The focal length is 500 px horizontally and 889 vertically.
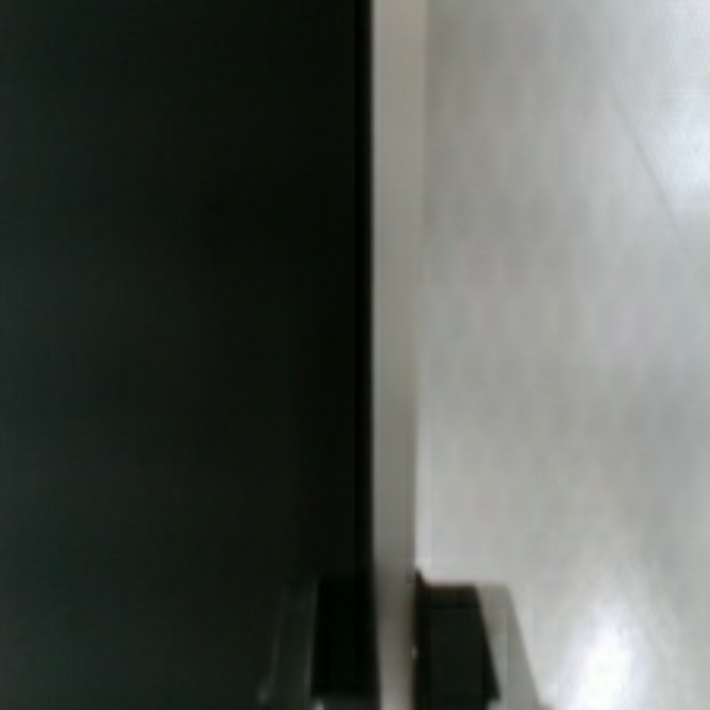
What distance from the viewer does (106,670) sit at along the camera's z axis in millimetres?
131

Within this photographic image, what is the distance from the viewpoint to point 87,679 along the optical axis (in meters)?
0.132

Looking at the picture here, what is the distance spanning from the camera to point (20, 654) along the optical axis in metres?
0.133

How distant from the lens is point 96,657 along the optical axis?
13.1 cm

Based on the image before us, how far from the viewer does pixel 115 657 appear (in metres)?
0.131

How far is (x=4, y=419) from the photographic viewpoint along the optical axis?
0.120 metres

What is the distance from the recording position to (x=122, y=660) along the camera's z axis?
131mm

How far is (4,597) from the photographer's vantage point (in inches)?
5.10

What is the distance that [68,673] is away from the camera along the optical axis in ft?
0.434
